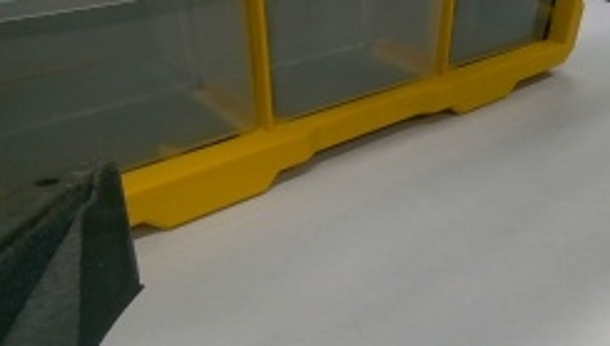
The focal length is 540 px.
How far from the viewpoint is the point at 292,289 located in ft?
0.665

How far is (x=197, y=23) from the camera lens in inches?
8.59

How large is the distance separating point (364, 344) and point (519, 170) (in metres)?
0.146

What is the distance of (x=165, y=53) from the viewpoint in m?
0.216

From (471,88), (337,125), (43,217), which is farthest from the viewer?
(471,88)

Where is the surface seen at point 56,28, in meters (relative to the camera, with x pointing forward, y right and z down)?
(0.190, -0.079, -0.046)

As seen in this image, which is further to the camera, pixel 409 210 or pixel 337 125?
pixel 337 125

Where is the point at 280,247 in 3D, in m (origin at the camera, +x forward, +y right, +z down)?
(0.225, -0.010, 0.031)

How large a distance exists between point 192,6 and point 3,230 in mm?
159

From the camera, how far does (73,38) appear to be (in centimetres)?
19.4

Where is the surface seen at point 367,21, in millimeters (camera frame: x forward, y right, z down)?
(269, 31, -74)

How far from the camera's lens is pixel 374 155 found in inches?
11.47

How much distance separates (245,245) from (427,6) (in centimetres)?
16.1

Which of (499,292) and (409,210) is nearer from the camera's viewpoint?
(499,292)

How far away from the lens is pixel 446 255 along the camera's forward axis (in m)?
0.216

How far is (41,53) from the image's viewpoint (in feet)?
0.628

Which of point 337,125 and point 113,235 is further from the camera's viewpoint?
point 337,125

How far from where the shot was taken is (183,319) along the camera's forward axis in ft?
0.631

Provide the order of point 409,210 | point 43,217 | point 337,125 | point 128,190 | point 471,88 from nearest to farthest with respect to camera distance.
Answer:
1. point 43,217
2. point 128,190
3. point 409,210
4. point 337,125
5. point 471,88

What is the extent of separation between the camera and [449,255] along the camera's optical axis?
216mm

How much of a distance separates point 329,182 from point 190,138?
0.070 m

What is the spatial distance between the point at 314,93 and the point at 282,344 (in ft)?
0.432

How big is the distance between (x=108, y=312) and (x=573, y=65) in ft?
1.355
